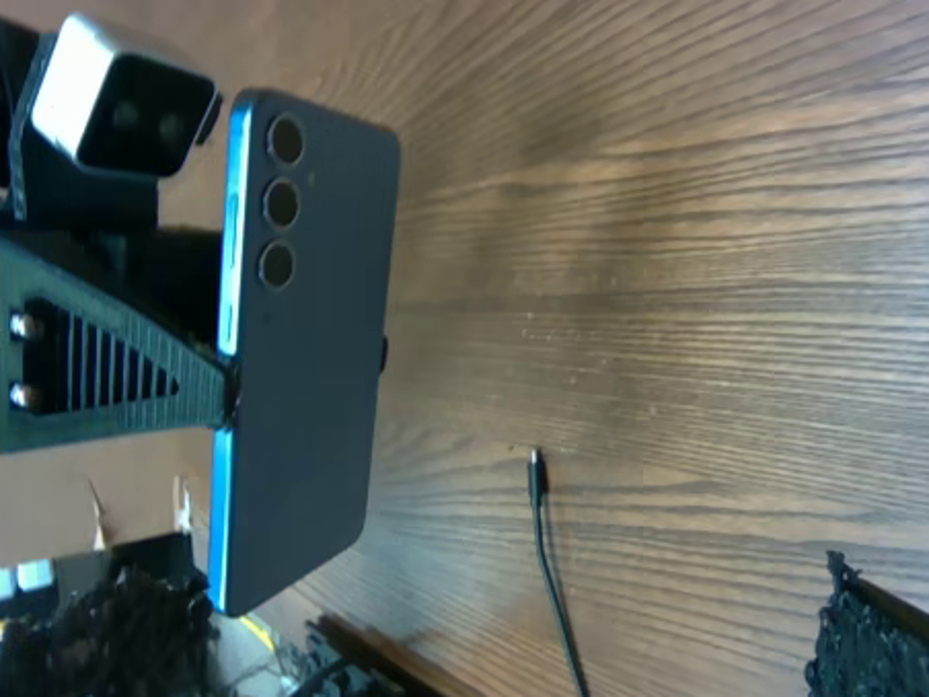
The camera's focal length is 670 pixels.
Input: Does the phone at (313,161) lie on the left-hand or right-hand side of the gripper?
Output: From what I can see, left.
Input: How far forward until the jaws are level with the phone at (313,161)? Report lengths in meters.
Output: 0.130 m ahead.
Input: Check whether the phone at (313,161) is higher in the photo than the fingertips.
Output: Yes.
